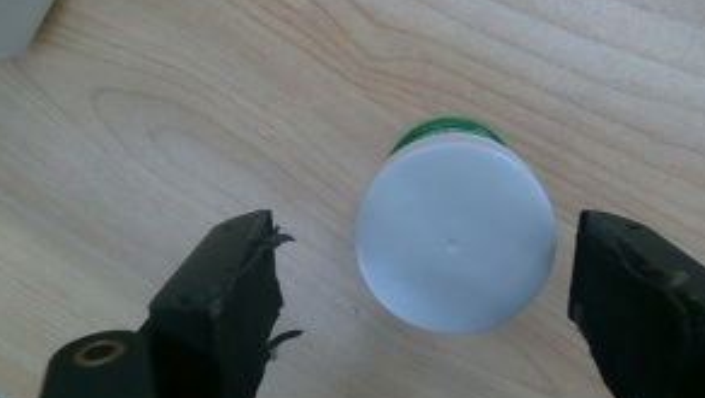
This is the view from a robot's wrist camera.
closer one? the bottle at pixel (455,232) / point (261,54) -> the bottle at pixel (455,232)
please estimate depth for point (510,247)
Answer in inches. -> 4.0 in
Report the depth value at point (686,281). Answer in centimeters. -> 6.8 cm
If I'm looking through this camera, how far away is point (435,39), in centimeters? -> 14.4 cm
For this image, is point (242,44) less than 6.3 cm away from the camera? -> no
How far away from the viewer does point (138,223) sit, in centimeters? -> 17.4 cm
